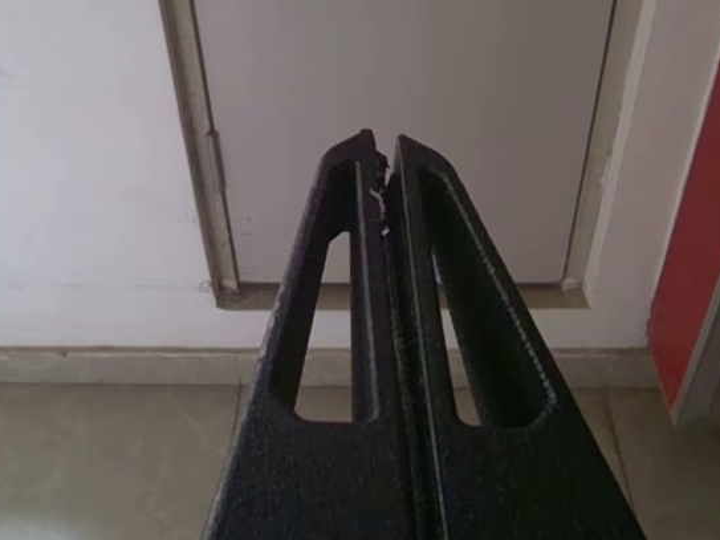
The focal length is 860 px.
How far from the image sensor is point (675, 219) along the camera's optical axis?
3.815 ft

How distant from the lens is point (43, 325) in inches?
52.98

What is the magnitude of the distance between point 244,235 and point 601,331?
0.555m

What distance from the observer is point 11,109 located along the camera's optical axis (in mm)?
1055

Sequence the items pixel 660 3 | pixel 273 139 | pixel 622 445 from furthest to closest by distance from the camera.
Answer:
1. pixel 622 445
2. pixel 273 139
3. pixel 660 3

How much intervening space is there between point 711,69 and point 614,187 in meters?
0.196

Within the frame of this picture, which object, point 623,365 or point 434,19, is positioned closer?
point 434,19

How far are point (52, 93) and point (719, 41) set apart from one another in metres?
0.792

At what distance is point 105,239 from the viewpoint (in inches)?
47.82

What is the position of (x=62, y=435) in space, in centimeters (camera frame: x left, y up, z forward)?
(46.9, -25.9, 135.3)

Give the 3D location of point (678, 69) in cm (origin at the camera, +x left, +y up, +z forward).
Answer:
(-36.8, 23.4, 101.2)

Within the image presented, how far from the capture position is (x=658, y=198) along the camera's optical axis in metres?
1.147

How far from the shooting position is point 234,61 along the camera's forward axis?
3.439 ft

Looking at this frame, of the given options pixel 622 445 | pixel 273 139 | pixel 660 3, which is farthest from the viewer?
pixel 622 445

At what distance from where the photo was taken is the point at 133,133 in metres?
1.083

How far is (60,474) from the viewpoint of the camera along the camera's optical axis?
1.314 m

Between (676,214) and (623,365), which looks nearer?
(676,214)

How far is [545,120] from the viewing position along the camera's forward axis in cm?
110.9

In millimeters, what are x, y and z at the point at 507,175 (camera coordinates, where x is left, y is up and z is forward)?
(-196, 129, 1174)

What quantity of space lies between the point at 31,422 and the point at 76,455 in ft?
0.341

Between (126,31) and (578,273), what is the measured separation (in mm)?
728

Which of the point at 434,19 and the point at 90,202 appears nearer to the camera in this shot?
the point at 434,19

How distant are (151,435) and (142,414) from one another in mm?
43
